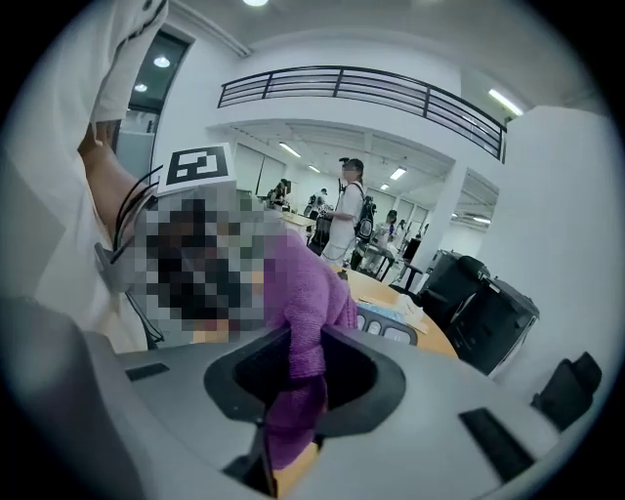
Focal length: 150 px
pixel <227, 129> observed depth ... 3.030 m
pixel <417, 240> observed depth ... 2.579 m
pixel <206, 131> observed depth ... 2.610 m
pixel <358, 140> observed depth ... 2.551 m
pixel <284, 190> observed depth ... 3.551 m
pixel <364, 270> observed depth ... 2.693 m
